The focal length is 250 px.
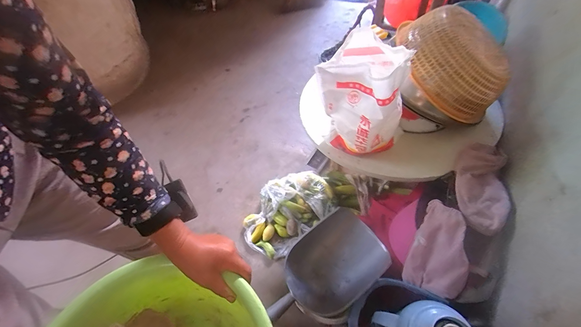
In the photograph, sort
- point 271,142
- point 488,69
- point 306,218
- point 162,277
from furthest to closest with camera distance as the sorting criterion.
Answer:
1. point 271,142
2. point 306,218
3. point 488,69
4. point 162,277

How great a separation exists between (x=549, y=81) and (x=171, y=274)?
1.003 metres

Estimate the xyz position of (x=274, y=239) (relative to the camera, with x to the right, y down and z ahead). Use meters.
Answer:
(-0.064, 0.296, 0.979)

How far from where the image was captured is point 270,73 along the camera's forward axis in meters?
1.731

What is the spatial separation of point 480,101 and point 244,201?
2.907 ft

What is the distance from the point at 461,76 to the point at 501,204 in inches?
12.44

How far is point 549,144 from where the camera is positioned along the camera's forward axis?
0.538m

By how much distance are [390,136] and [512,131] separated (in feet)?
1.365

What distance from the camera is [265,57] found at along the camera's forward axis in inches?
74.22

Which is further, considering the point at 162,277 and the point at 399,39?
the point at 399,39

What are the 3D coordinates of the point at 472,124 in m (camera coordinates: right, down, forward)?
(0.507, -0.109, 0.701)

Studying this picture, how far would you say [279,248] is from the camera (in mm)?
958

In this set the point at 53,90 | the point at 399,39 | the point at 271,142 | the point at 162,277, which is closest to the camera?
the point at 53,90

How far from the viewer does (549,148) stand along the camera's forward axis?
1.756 ft

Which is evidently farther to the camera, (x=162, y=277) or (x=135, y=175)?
(x=162, y=277)

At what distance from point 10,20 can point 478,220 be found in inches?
31.13

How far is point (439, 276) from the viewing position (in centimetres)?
57.0

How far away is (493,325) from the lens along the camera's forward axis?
1.830 ft

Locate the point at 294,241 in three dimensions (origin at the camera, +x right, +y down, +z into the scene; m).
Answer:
(0.017, 0.302, 0.977)

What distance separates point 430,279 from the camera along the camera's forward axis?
0.575 meters

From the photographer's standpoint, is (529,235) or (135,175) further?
(529,235)

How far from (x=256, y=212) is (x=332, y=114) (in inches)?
23.77

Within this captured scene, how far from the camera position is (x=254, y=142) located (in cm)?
132.6
